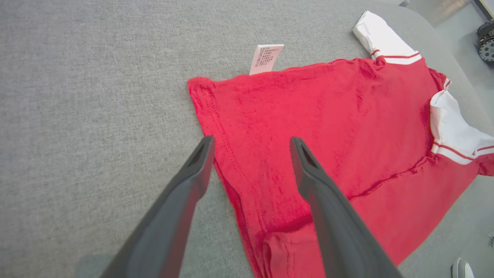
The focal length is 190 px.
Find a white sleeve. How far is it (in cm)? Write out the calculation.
Pixel: (381, 41)
Endpoints: (358, 20), (404, 64)
Apparent size = sqrt((404 - 358)^2 + (64 - 20)^2) = 64 px
True size: about 10.0 cm
Distance = focal length * true size / apparent size = 190 * 10.0 / 64 = 29.7 cm
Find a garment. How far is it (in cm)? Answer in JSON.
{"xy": [369, 109], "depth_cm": 23.2}
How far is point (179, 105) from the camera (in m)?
0.160
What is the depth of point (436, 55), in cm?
38.8
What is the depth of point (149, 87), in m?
0.158
